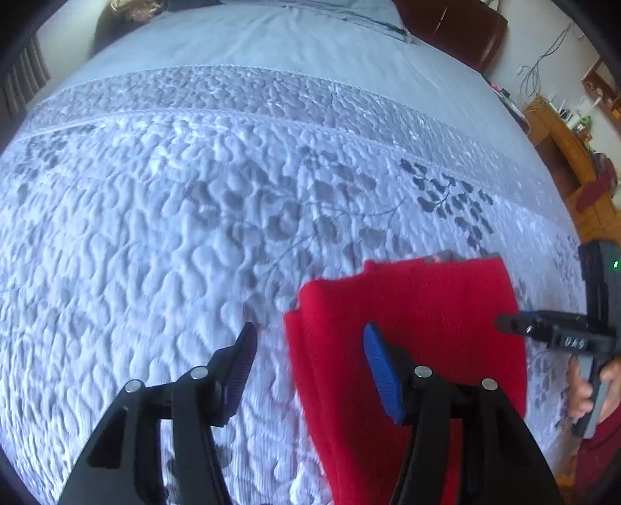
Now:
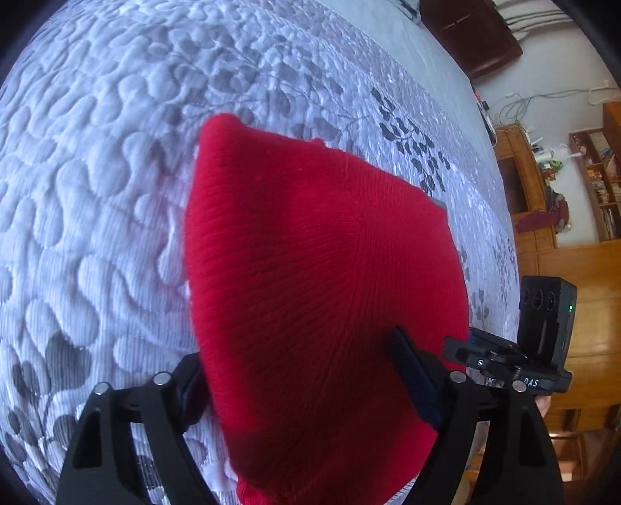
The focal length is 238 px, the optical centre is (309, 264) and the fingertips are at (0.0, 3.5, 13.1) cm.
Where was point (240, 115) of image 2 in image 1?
[299, 260]
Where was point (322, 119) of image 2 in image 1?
[366, 227]
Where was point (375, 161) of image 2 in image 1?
[421, 245]
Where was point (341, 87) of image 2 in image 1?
[373, 178]
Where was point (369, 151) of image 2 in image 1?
[414, 237]
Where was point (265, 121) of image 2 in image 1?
[321, 255]
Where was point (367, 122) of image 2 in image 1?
[406, 206]
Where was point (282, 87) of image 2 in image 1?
[324, 211]
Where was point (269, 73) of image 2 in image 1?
[309, 200]
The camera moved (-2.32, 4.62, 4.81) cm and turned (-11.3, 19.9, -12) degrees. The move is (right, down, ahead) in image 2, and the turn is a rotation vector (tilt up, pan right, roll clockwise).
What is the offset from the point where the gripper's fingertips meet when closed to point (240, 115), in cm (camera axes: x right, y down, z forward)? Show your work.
In image 1: (299, 260)
Lens distortion: too large to triangulate
Depth ≈ 12.6 cm
Right of the camera ≈ -4.5 cm
Down from the camera ≈ -9.5 cm
Offset = (right, down, depth) − fingertips = (-4.5, -9.5, 12.6) − (0.0, 3.5, 13.1) = (-4.5, -13.0, -0.5) cm
Is that point where the fingertips would close? no
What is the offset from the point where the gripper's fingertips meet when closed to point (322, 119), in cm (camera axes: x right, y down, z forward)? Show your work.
In image 1: (366, 227)
Lens distortion: too large to triangulate
Depth ≈ 17.4 cm
Right of the camera ≈ 1.0 cm
Down from the camera ≈ -12.2 cm
Offset = (right, down, depth) − fingertips = (1.0, -12.2, 17.4) − (0.0, 3.5, 13.1) = (1.0, -15.7, 4.3) cm
Is that point where the fingertips would close? no
